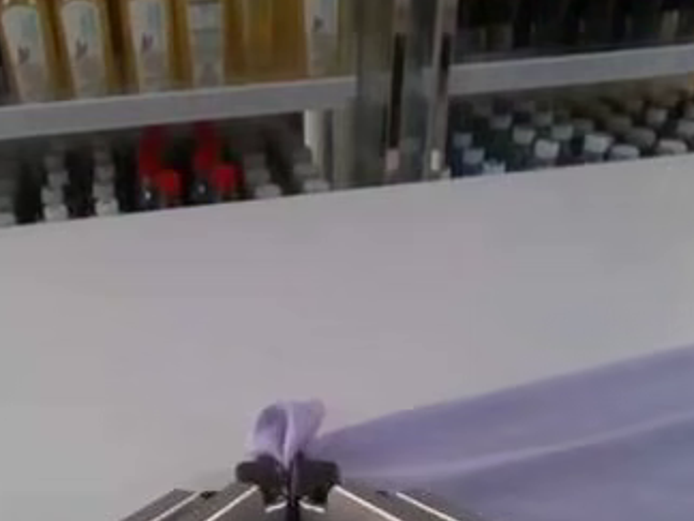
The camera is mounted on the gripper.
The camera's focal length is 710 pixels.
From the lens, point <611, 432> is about 26.8 cm away.
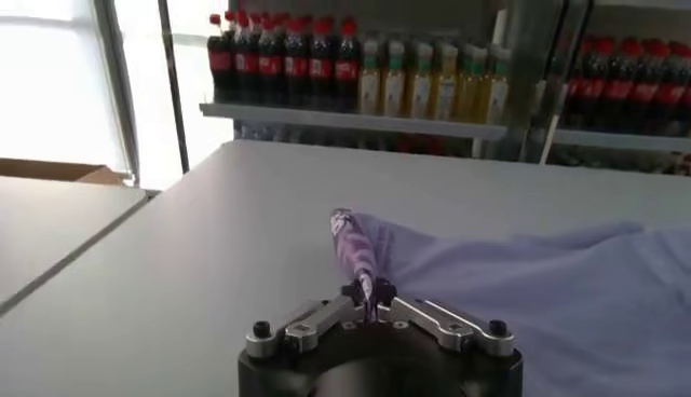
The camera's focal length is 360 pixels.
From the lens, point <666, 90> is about 96.8 cm away.
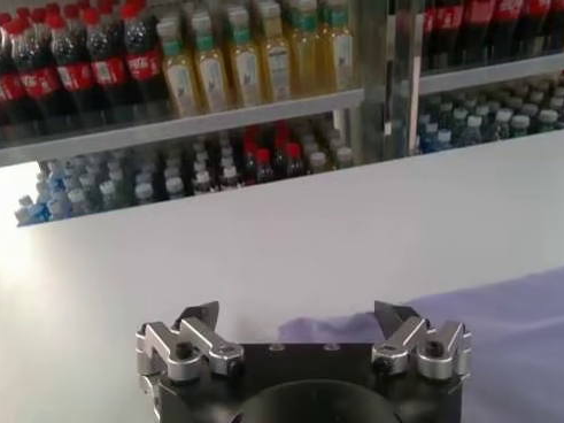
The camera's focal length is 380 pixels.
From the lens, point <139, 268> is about 28.2 cm away.
